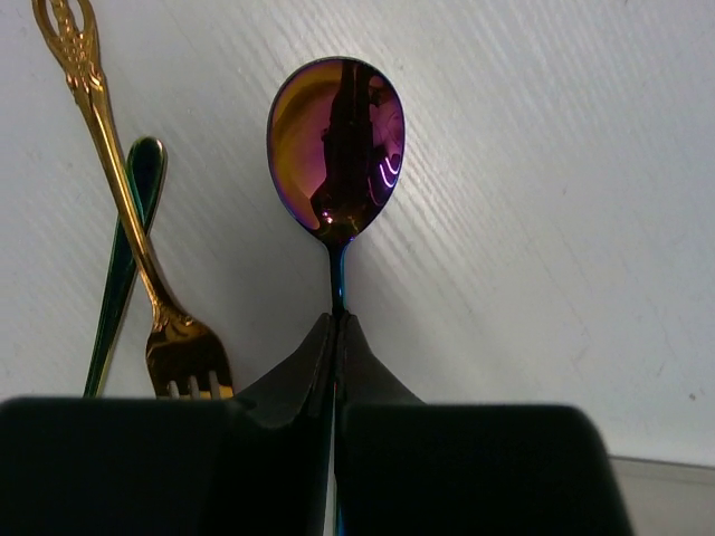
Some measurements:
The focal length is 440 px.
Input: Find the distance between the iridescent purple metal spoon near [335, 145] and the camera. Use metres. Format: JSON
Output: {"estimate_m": 0.122}
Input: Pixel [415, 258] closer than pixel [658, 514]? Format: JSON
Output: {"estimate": true}
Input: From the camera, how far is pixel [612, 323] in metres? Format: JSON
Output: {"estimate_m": 0.161}
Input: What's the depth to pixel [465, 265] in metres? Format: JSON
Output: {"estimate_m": 0.151}
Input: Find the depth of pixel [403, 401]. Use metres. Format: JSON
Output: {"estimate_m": 0.075}
